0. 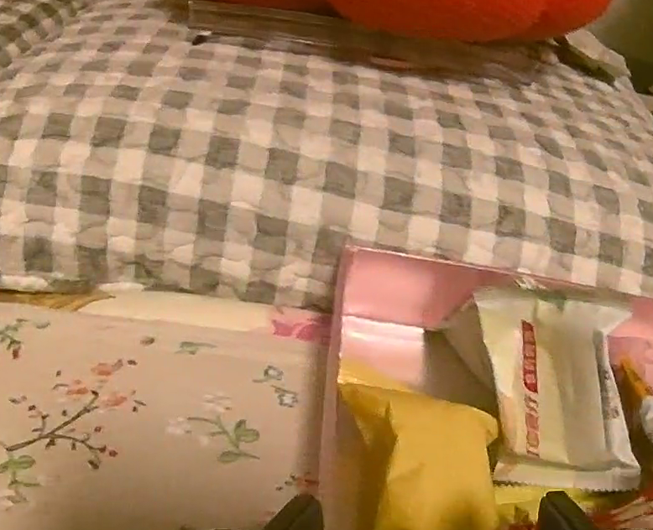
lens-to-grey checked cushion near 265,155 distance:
0.31 m
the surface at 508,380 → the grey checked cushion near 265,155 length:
0.16 m
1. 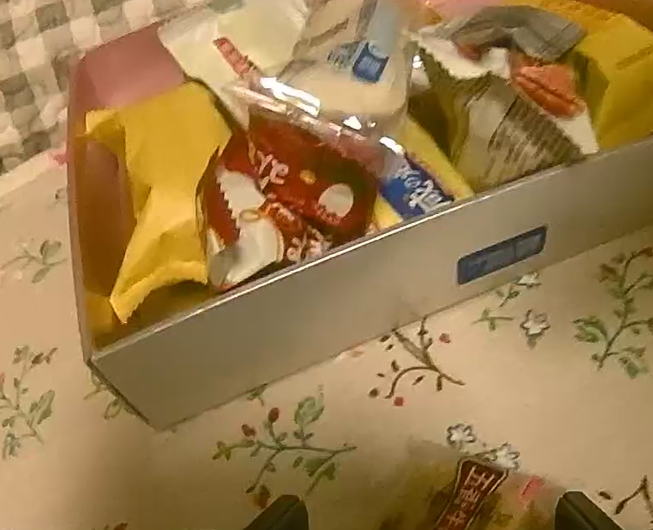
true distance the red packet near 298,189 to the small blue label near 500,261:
0.07 m
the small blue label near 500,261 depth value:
0.19 m
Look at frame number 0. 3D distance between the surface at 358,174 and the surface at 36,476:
0.20 m
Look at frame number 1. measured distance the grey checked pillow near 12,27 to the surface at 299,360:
0.25 m
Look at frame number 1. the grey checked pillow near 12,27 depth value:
0.29 m
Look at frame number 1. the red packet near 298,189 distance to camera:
0.17 m
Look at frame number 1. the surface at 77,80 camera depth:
0.27 m
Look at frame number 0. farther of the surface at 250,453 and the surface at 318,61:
the surface at 318,61
